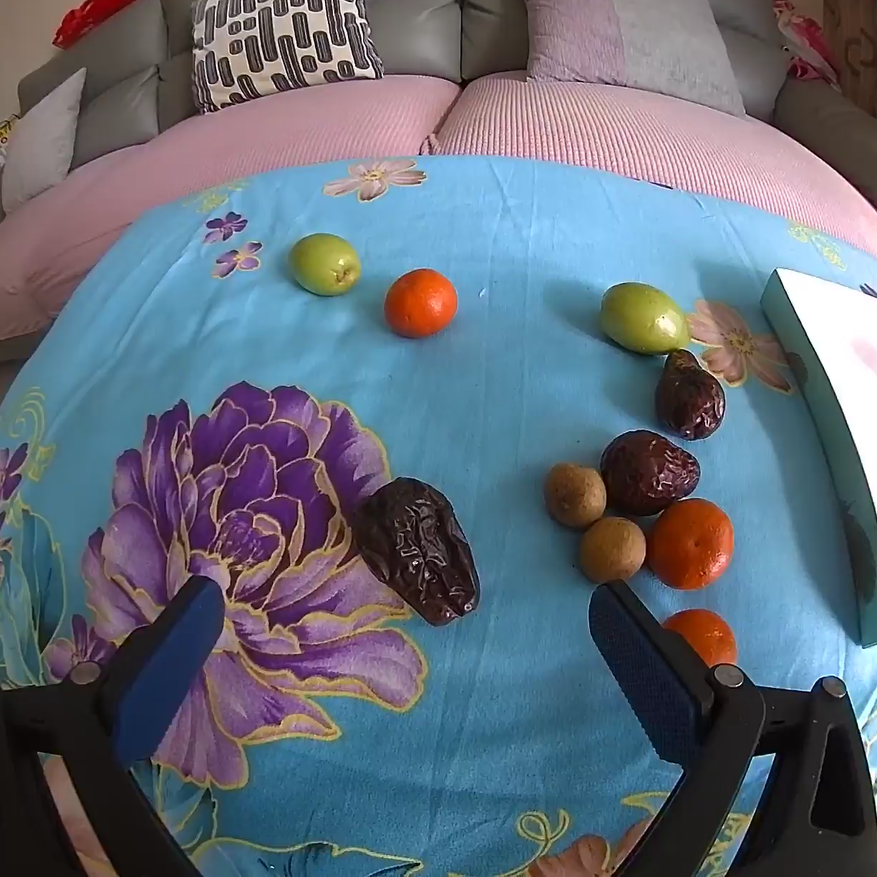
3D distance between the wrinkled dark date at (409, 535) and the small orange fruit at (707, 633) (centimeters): 11
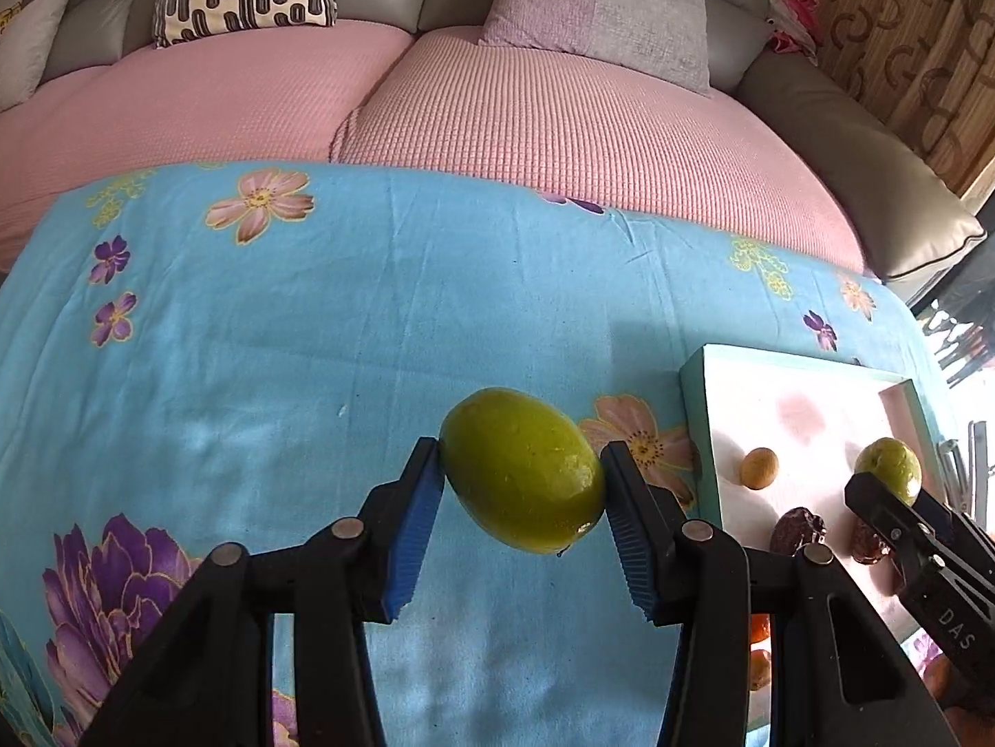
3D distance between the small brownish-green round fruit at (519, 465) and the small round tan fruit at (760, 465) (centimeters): 19
